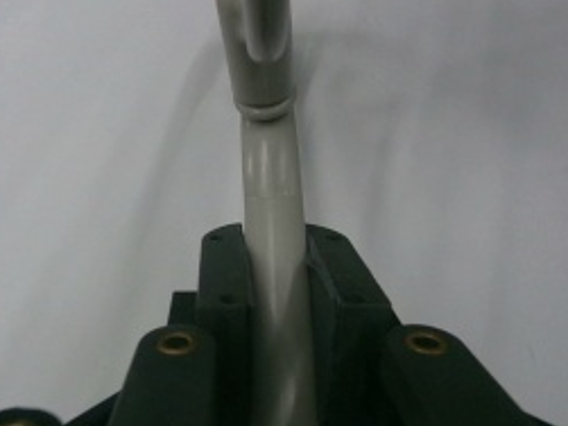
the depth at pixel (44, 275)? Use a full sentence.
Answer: The distance from the camera to pixel (44, 275) is 0.245 m.
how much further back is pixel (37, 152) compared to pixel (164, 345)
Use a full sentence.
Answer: Depth-wise, pixel (37, 152) exceeds pixel (164, 345) by 0.220 m.
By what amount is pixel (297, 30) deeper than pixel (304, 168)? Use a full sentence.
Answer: Subtracting the depth of pixel (304, 168) from that of pixel (297, 30) gives 0.055 m.
